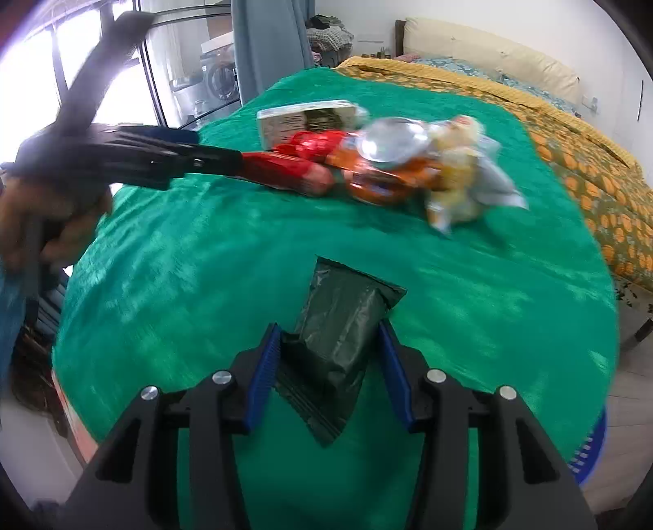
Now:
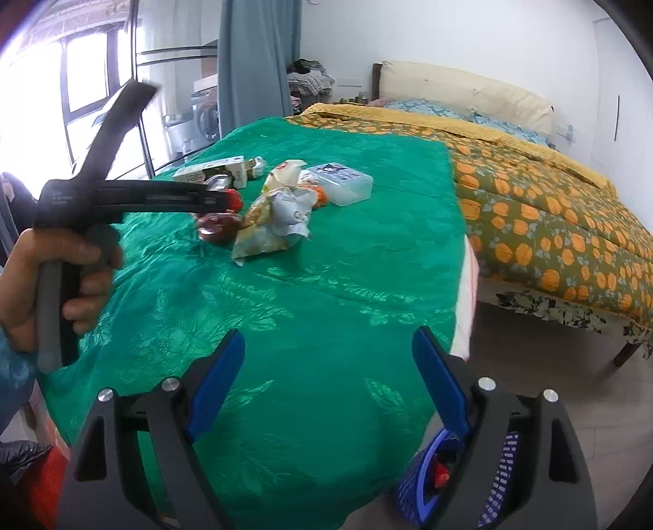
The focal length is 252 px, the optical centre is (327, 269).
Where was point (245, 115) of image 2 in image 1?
[265, 71]
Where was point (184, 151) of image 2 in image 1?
[196, 114]
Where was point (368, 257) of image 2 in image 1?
[542, 232]
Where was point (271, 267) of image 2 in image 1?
[475, 240]
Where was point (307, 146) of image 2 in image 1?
[381, 98]
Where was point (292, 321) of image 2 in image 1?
[533, 303]
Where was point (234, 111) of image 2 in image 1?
[254, 67]
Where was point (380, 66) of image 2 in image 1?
[404, 23]
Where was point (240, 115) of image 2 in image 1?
[261, 71]
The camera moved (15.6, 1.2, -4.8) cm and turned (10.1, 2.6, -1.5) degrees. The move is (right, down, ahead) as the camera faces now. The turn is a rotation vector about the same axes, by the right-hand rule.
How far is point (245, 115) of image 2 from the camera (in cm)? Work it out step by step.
In image 1: (265, 71)
Lens distortion: too large to triangulate
Estimated depth ≈ 155.5 cm
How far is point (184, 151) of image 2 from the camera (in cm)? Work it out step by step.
In image 1: (196, 114)
Lens distortion: too large to triangulate
Estimated depth ≈ 239.6 cm
